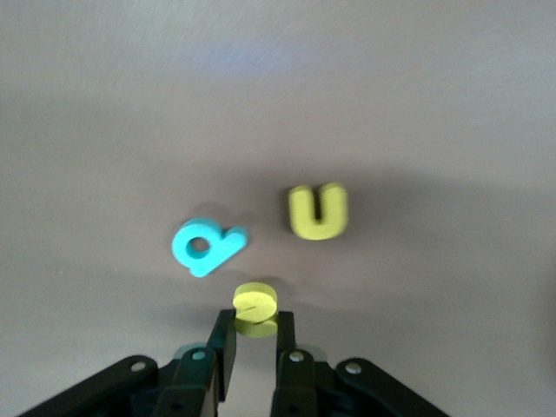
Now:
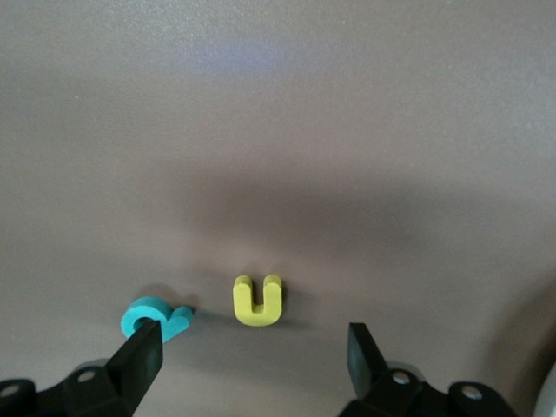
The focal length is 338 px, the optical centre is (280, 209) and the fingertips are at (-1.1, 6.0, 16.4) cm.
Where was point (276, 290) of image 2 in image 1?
[340, 194]
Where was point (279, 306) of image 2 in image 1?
[344, 214]
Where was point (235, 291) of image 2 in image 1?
[293, 200]
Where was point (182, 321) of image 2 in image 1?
[237, 238]
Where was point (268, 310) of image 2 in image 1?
[332, 220]
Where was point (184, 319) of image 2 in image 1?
[240, 236]
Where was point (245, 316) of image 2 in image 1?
[307, 229]
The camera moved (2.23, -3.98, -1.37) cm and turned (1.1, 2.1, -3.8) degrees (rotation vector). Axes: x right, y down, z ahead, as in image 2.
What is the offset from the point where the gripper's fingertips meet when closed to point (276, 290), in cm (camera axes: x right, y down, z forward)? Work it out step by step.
Same point in image 1: (340, 194)
Lens distortion: small
With the camera's turn undone = (340, 194) rotated by (-1.1, -2.1, 3.8) degrees = (328, 204)
Disparity in y = 204 - 290 = -86 px
Pixels from centre = 204 - 209 = -5 px
Depth = (focal length · move down - pixels from centre · move ahead) / disparity = (338 · (-3.98) - (-5) · (-1.37)) / (-86) = (-1345.24 - 6.85) / (-86) = -1352.09 / (-86) = 15.7 cm
Right of the camera = (x - centre x) · depth / focal length = (276 - 280) · 15.7 / 338 = -0.2 cm
Down from the camera = (y - centre y) · depth / focal length = (290 - 209) · 15.7 / 338 = 3.8 cm
Offset = (right, down, depth) - fingertips = (-0.2, 3.8, 15.7) - (-1.1, 6.0, 16.4) = (0.9, -2.2, -0.7) cm
Between the fingers? no
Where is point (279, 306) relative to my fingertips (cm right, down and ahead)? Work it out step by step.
Same point in image 1: (344, 214)
Lens distortion: small
With the camera's turn undone = (344, 214) rotated by (-1.1, -2.1, 3.8) degrees = (331, 224)
Disparity in y = 224 - 306 = -82 px
Pixels from centre = 224 - 209 = 15 px
Depth = (focal length · move down - pixels from centre · move ahead) / disparity = (338 · (-3.98) - 15 · (-1.37)) / (-82) = (-1345.24 - (-20.55)) / (-82) = -1324.69 / (-82) = 16.2 cm
Right of the camera = (x - centre x) · depth / focal length = (279 - 280) · 16.2 / 338 = 0.0 cm
Down from the camera = (y - centre y) · depth / focal length = (306 - 209) · 16.2 / 338 = 4.6 cm
Offset = (right, down, depth) - fingertips = (0.0, 4.6, 16.2) - (-1.1, 6.0, 16.4) = (1.1, -1.4, -0.2) cm
Between the fingers? maybe
